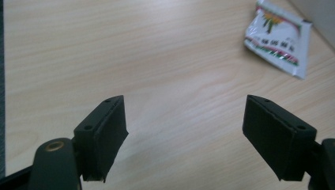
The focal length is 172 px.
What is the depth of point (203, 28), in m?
0.188
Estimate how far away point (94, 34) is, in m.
0.174
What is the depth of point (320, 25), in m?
0.189
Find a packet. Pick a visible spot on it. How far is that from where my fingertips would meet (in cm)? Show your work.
Where the fingertips would meet: at (183, 105), depth: about 11.2 cm
Packet: at (278, 43), depth: about 17.8 cm
Ahead = object depth - fingertip depth = 17.8 - 11.2 = 6.6 cm
Right of the fingertips: about 10.6 cm
Down from the fingertips: about -6.1 cm
Distance = sqrt(ahead^2 + right^2 + down^2) = sqrt(6.6^2 + 10.6^2 + (-6.1)^2) = 13.9 cm
